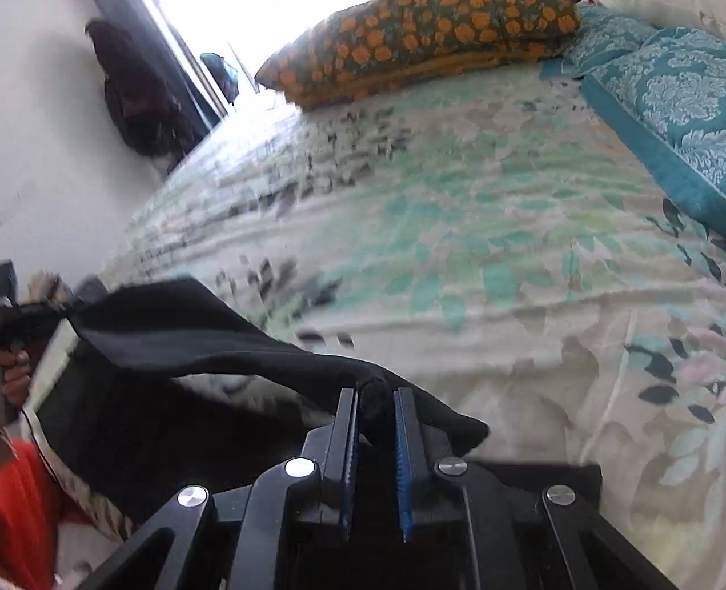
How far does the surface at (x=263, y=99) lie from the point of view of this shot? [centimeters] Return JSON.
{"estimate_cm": 161.7}
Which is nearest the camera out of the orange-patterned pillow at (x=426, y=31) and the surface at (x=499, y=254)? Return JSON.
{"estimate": "surface at (x=499, y=254)"}
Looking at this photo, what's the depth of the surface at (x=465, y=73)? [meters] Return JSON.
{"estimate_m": 0.825}
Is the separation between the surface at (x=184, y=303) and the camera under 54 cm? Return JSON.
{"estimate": true}
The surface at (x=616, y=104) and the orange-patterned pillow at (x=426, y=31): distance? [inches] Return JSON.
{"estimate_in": 21.1}
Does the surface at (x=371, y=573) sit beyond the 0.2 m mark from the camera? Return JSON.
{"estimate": false}
